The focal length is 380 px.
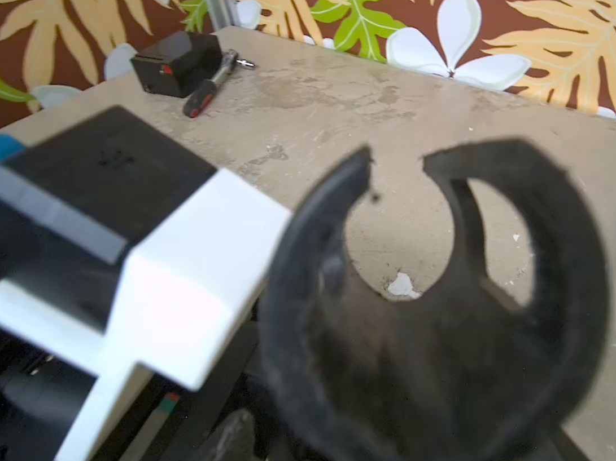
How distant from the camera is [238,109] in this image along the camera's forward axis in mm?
528

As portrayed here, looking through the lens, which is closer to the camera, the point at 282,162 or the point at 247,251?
the point at 247,251

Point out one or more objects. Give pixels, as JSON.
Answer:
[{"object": "black C-shaped microphone clip", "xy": [435, 293]}]

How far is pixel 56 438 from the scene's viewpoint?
0.143 meters

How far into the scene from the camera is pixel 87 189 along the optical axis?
0.242ft

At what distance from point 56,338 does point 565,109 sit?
0.525m

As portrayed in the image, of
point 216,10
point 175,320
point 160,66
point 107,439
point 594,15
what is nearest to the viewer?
point 175,320

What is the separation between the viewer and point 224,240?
77mm

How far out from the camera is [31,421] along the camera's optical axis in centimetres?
14.6

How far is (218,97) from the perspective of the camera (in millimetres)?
559

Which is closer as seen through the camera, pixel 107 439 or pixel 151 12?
pixel 107 439

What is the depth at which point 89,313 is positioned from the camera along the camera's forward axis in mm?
83

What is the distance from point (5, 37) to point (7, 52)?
0.057 feet

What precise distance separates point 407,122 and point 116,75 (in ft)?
1.686

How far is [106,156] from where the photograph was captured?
79 mm

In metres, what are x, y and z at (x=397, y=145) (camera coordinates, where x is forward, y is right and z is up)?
(0.420, 0.104, 0.091)

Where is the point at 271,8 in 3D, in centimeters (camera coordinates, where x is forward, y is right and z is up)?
(71.7, -6.1, 38.3)

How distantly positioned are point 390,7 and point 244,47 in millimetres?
260
